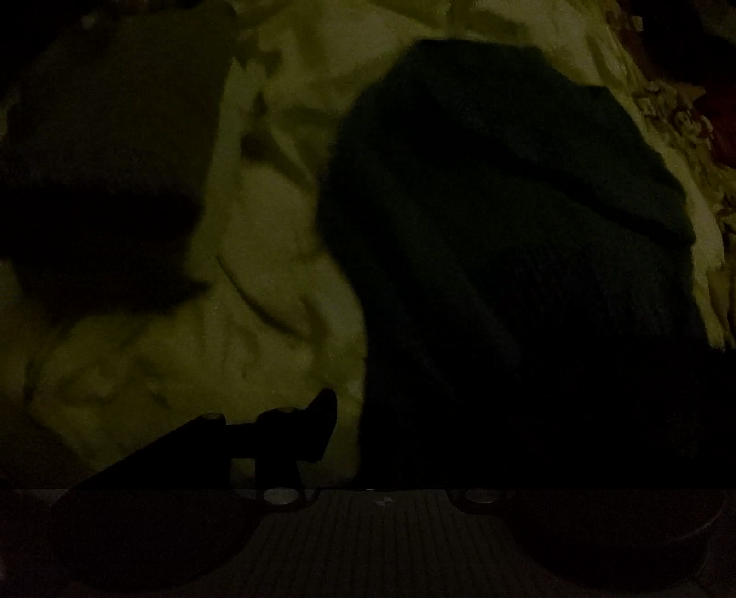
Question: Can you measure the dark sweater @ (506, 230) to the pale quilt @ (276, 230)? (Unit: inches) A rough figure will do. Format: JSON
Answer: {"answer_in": 7}

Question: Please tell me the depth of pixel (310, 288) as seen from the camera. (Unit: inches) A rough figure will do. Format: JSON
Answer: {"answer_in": 9}

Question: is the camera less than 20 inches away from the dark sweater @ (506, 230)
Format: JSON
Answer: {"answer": true}

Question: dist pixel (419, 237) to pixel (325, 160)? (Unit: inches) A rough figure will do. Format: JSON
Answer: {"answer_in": 4}

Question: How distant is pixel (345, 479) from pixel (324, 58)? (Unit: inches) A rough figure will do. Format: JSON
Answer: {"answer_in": 13}

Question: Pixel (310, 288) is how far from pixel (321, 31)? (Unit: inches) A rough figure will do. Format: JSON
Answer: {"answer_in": 10}

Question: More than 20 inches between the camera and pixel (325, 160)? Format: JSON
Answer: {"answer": false}

